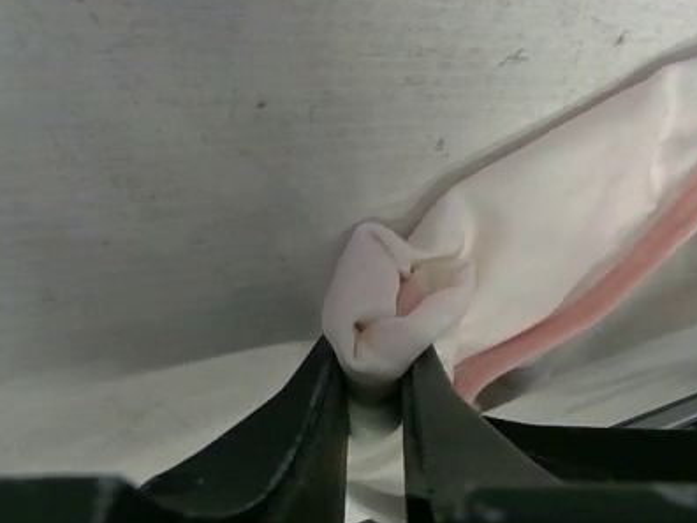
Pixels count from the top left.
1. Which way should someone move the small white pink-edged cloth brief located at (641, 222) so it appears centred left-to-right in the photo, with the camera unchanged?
Left.
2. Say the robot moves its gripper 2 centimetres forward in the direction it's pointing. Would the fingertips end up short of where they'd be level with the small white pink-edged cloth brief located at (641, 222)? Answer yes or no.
Yes.
